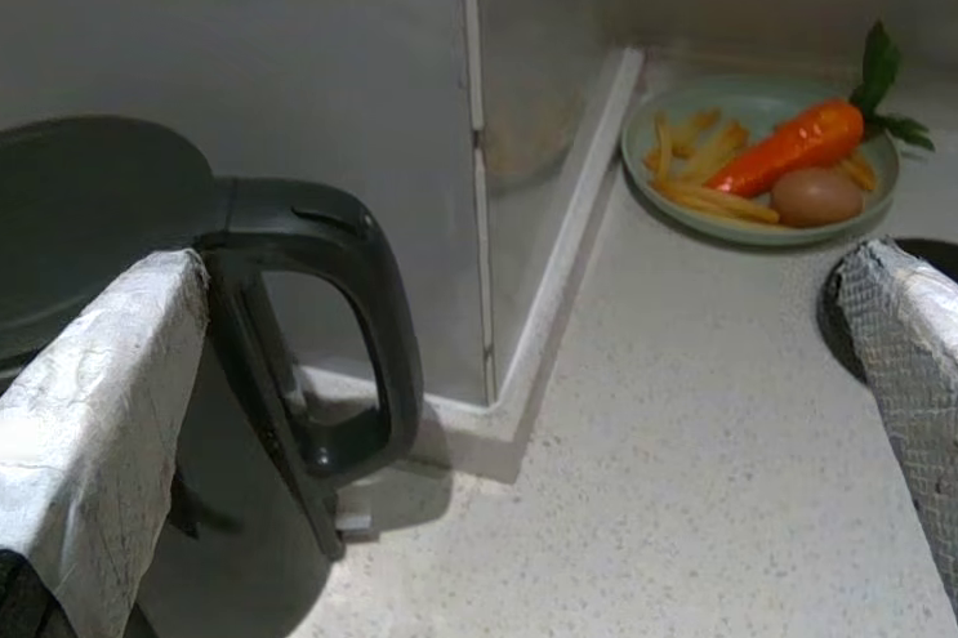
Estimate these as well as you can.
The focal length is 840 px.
To grasp the handle located at column 303, row 230, what opening width is needed?
A) 0.01 m
B) 0.07 m
C) 0.02 m
D) 0.03 m
-> B)
